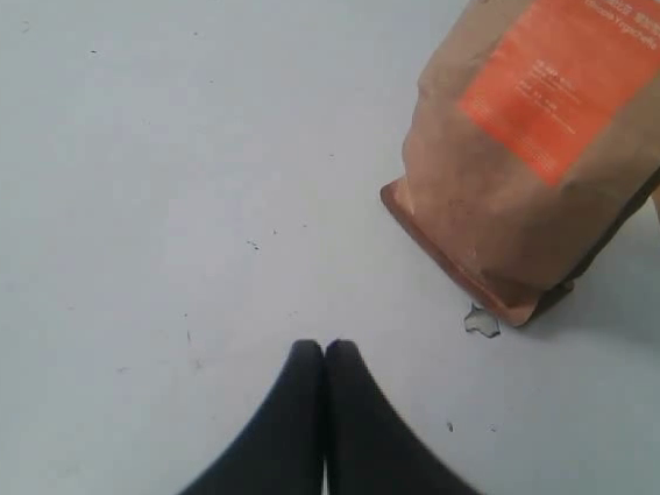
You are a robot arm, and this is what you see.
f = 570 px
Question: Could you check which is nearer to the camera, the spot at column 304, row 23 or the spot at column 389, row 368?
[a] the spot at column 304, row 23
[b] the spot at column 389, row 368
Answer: [b]

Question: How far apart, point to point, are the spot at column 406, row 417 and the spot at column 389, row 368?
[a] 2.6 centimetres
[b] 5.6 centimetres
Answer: [a]

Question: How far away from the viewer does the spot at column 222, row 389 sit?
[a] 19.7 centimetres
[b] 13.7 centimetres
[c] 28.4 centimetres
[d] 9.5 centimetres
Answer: [c]

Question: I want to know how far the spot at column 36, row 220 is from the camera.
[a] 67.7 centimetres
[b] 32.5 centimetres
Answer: [b]

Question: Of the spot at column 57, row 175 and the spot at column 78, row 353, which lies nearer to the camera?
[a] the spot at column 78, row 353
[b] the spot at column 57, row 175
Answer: [a]

